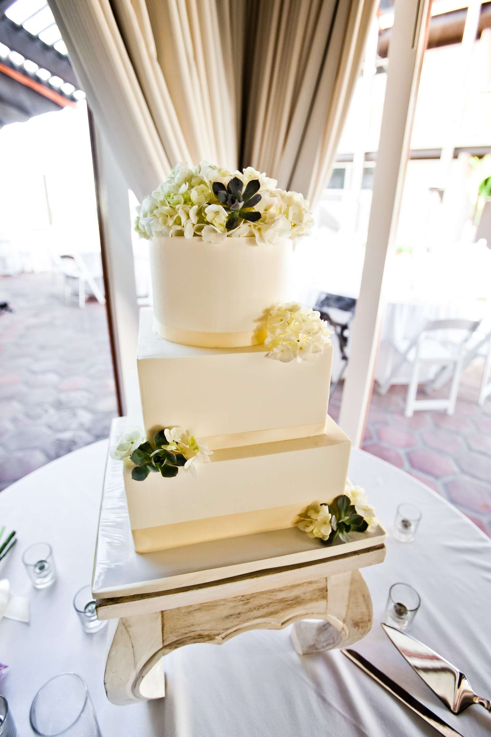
To fit around the three-tier wedding cake at pixel [229, 374], the fingers should spread 25.4 centimeters.
The longest measurement of the three-tier wedding cake at pixel [229, 374] is around 49.1 centimeters.
Of the white square cake board at pixel [196, 556] and the flower cake topper at pixel [222, 207], the one you would call bigger is the white square cake board.
As for the flower cake topper at pixel [222, 207] and the white square cake board at pixel [196, 556], the farther away is the white square cake board.
At full length, the distressed wooden cake stand at pixel [220, 594] measures close to 38.1 centimeters.
From the viewpoint of this photo, the three-tier wedding cake at pixel [229, 374] is 66.2 centimeters away.
